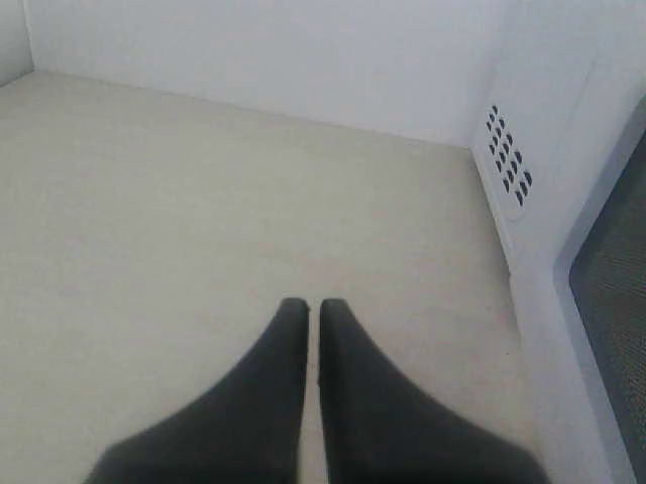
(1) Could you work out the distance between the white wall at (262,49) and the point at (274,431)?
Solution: ~59.8 cm
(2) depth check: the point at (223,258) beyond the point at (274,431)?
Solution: yes
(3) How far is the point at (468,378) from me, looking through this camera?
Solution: Approximately 34.4 cm.
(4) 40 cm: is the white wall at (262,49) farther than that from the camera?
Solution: yes
